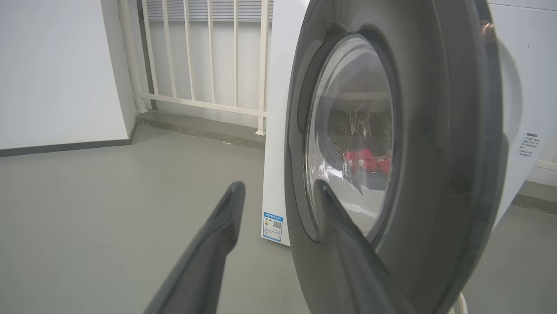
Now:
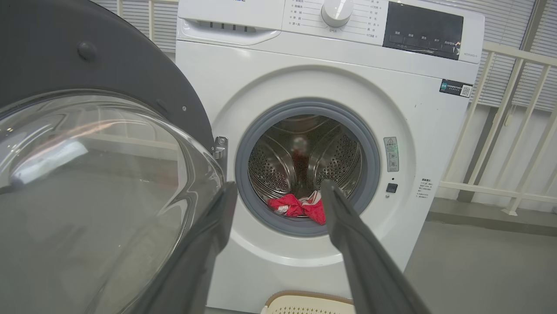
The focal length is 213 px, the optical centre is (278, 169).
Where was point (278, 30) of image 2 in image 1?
out of view
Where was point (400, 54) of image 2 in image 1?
out of view
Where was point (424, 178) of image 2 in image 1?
[530, 133]
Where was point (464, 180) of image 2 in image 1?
out of view
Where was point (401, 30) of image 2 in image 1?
out of view
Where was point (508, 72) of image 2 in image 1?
out of view
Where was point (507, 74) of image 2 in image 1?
out of view
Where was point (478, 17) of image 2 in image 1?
out of view
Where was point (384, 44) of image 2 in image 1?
out of view
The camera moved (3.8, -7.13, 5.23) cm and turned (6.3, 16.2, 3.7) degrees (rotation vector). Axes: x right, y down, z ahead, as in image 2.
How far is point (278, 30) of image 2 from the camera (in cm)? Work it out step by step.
Match in image 1: out of view, so can't triangulate
Depth by eye ≈ 39.8 cm
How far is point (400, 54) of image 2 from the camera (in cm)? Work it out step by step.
Match in image 1: out of view, so can't triangulate
Depth by eye ≈ 39.9 cm
